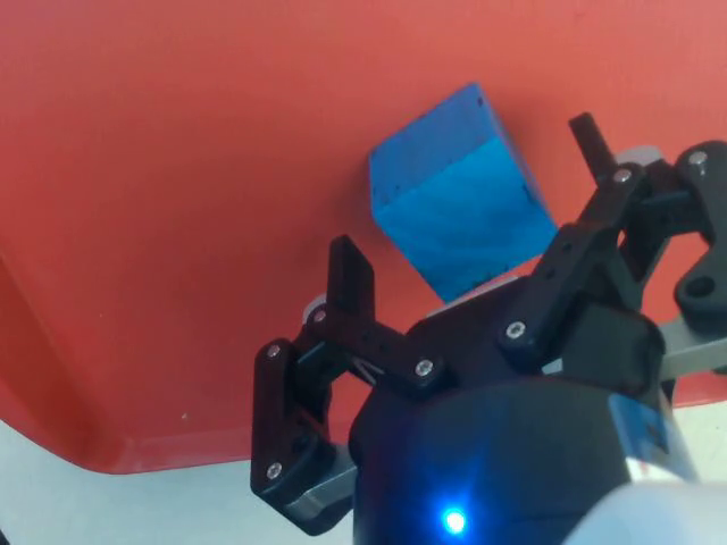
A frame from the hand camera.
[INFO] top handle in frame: no
[INFO] tray position in the image: (172, 172)
[INFO] the spot at pixel (441, 233) distance from the spot at pixel (81, 227) (cm): 15.4
[INFO] the block depth (from camera) (cm): 23.0
[INFO] the spot at pixel (516, 107)/the spot at pixel (531, 194) closer to camera: spot at pixel (531, 194)
